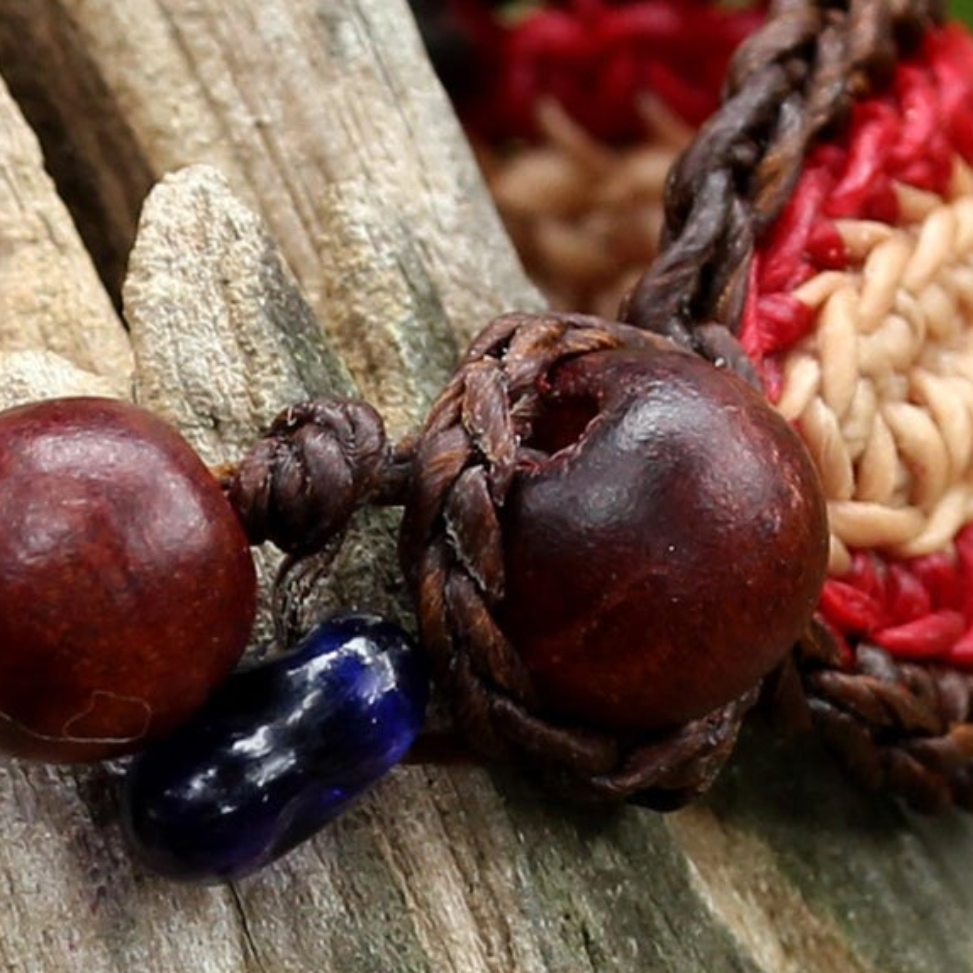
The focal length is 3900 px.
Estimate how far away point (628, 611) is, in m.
0.122
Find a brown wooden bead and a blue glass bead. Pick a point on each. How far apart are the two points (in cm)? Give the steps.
Brown wooden bead: pixel (658, 539), depth ≈ 12.1 cm
Blue glass bead: pixel (278, 751), depth ≈ 12.1 cm
Difference in the image plane ≈ 1.4 cm
Depth difference = 12.1 − 12.1 = 0.0 cm
Distance = √(difference in the image plane² + depth difference²) = √(1.4² + 0.0²) = 1.4 cm
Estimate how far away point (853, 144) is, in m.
0.140
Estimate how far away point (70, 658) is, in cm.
11.8
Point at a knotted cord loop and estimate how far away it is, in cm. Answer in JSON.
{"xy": [478, 578], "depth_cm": 12.3}
